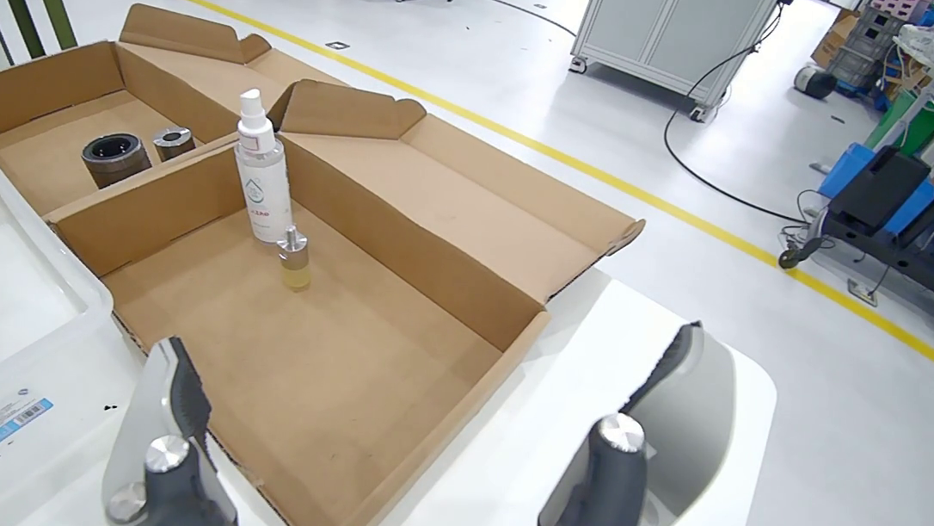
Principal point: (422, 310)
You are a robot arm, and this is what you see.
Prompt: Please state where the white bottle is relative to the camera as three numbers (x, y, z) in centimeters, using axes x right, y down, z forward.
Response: [-12.1, -12.6, 32.9]

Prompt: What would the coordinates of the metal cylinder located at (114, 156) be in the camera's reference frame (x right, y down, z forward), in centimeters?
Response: [-25.8, -13.7, 35.1]

